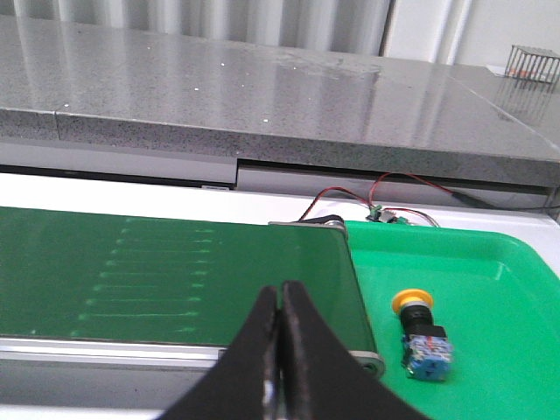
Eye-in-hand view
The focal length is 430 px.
the green tray near (494, 290) lateral position vs fingertips (meters) = right by 0.23
remaining gripper advance to the green tray near (494, 290) (meters) = 0.30
